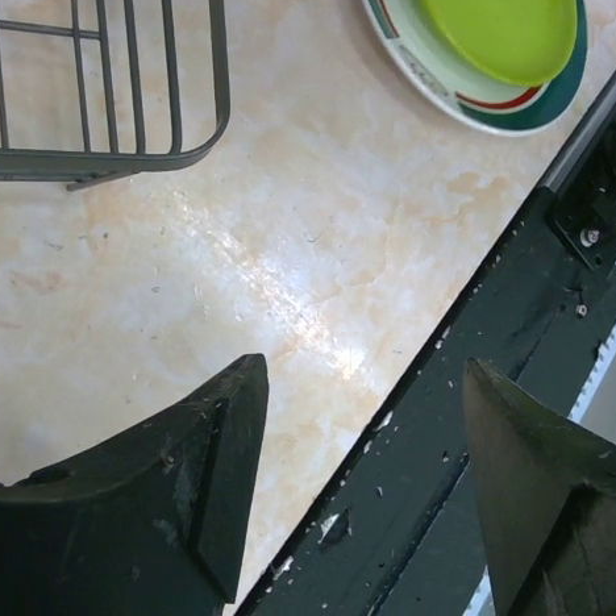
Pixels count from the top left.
Input: Distance the end effector must still advance to draw even with the white green-rimmed plate at x=508, y=109?
Output: 25.8 cm
Input: Looking at the image, is the white green-rimmed plate at x=508, y=109 situated on the gripper's left or right?
Output: right
Input: Distance the end effector must still advance to draw even with the lime-green plate at x=504, y=23?
Output: 29.9 cm
Input: does the tool need to go right to center on the lime-green plate at x=504, y=23
Write 1 for yes and 0 for no.
Output: 1
